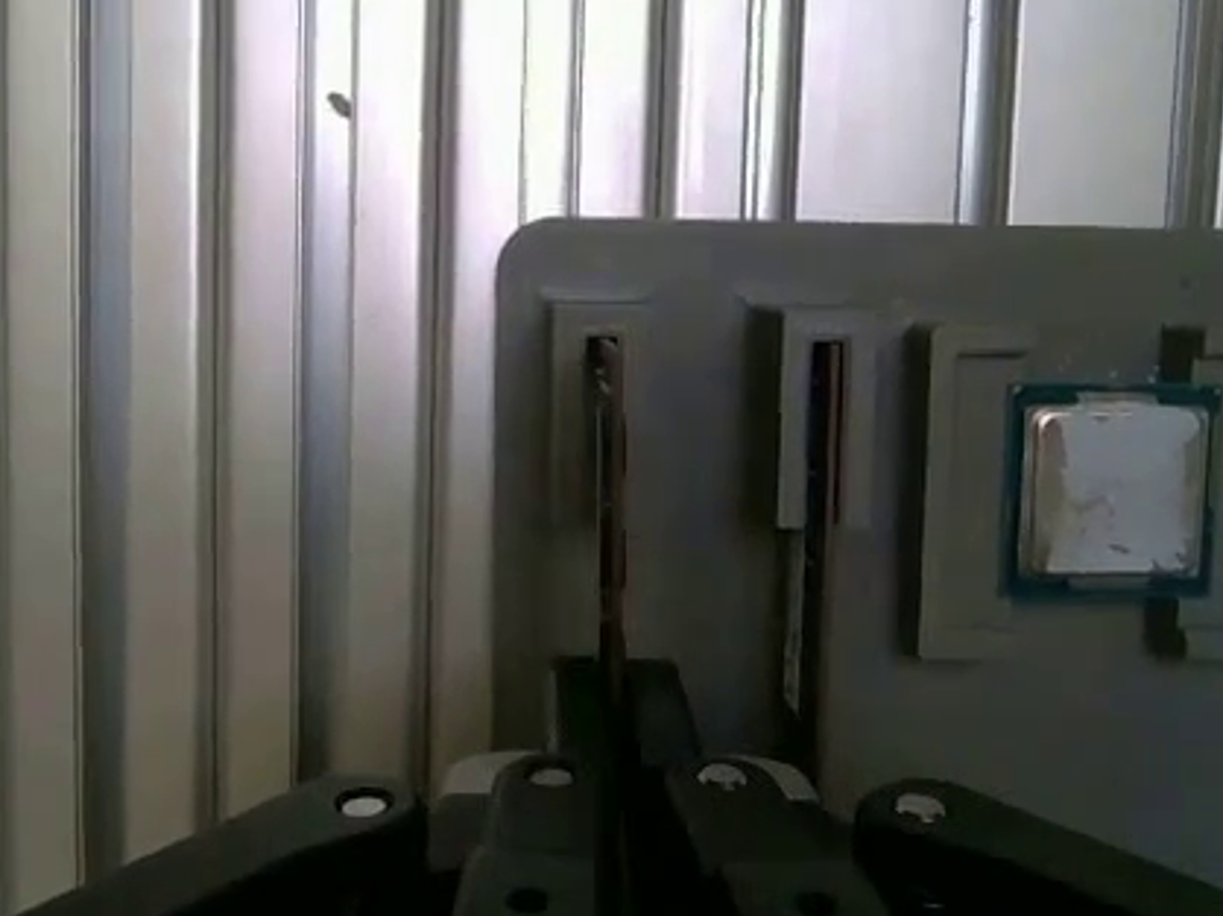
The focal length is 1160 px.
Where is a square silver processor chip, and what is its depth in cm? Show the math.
Position in the image: (1113, 504)
Edge pixels: (1109, 583), (1118, 393)
Size in pixels = sqrt((1118 - 1109)^2 + (583 - 393)^2) = 190 px
True size ≈ 3.2 cm
Distance from the camera = focal length * true size / size in pixels = 1160 * 3.2 / 190 = 19.5 cm
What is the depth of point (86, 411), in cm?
20.8
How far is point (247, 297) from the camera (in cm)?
20.7
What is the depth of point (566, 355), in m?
0.197
